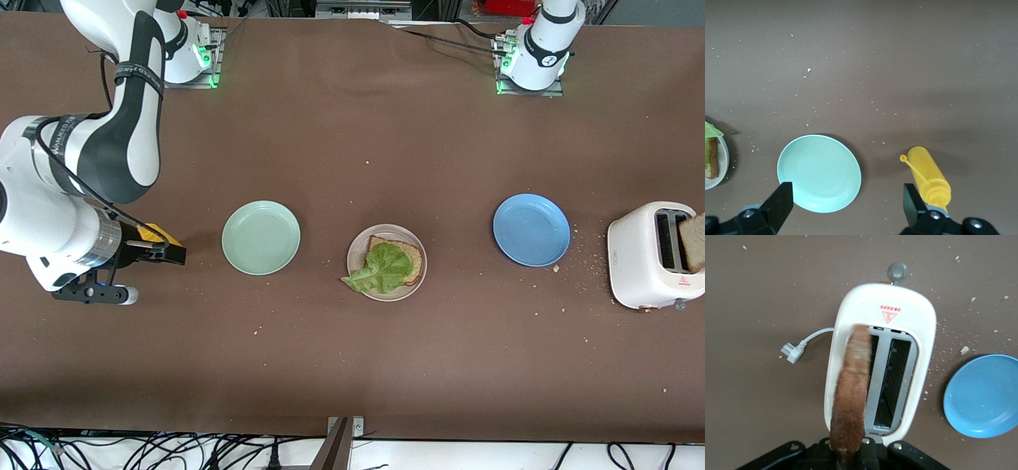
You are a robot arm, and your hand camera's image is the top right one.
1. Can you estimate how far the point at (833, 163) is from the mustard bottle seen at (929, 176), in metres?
0.23 metres
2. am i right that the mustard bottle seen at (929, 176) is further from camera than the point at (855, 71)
no
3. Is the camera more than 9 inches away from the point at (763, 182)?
yes
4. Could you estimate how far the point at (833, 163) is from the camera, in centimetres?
45 centimetres
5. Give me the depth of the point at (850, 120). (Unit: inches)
17 inches
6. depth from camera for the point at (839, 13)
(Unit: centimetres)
38 centimetres
